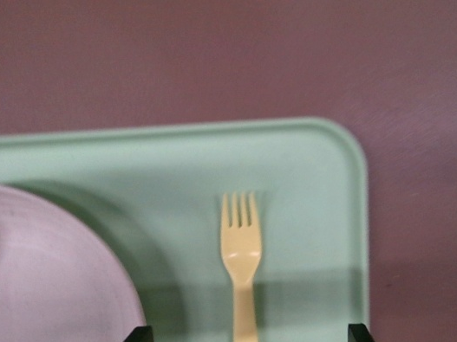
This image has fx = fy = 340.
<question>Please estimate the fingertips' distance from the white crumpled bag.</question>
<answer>not found</answer>
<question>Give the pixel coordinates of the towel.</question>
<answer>not in view</answer>
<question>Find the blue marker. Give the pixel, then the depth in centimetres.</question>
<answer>blue marker not visible</answer>
